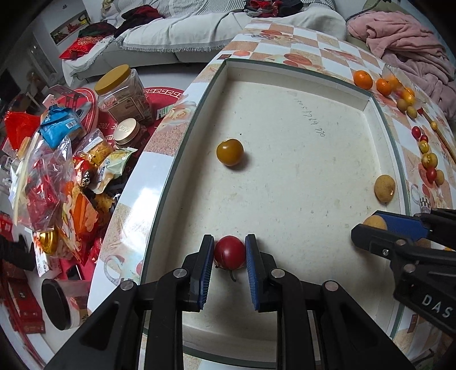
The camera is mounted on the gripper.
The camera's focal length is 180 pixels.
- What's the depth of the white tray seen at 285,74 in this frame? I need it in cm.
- Close to 18.1 centimeters.
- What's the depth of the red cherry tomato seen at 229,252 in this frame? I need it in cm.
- Close to 11.1 centimeters.
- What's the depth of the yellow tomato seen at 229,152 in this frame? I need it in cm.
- Close to 13.9 centimeters.
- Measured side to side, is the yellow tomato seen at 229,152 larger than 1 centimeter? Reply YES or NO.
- YES
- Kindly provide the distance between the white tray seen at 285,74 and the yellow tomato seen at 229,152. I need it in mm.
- About 147 millimeters, straight-line.
